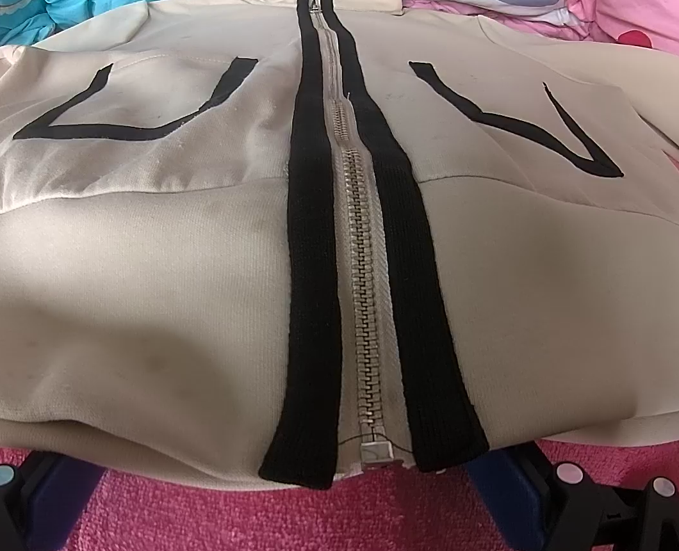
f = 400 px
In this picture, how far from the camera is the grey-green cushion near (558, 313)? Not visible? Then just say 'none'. none
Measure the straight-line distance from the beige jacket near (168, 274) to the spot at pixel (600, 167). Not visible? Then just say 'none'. distance from the beige jacket near (168, 274) to the spot at pixel (600, 167) is roughly 22.8 cm
